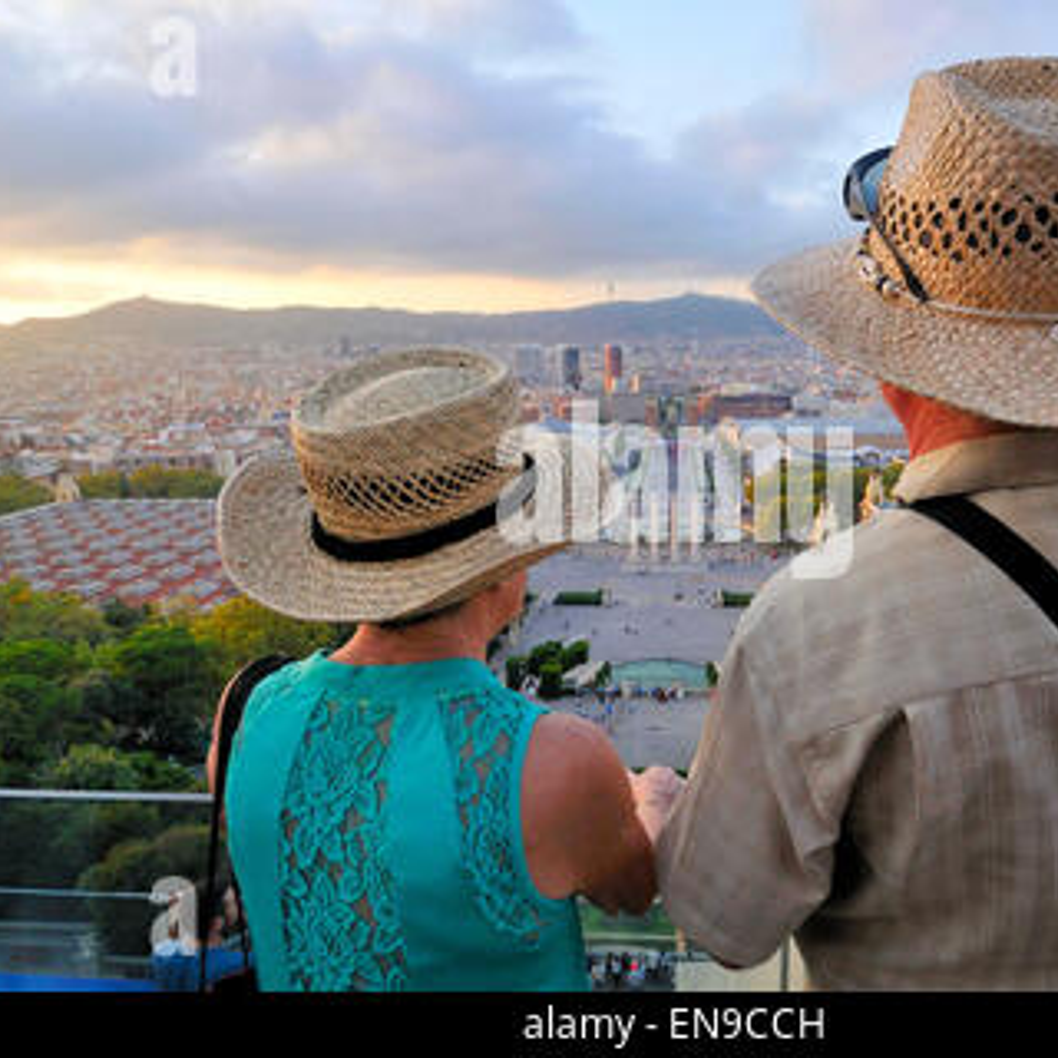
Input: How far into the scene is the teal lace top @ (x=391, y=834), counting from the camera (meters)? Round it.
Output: 0.90 m.
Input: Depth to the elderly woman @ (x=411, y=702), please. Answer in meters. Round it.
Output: 0.93 m.
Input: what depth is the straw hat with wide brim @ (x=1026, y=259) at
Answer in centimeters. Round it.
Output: 88 cm.
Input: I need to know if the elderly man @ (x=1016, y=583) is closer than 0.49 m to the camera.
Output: No.
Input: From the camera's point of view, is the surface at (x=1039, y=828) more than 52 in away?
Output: No.
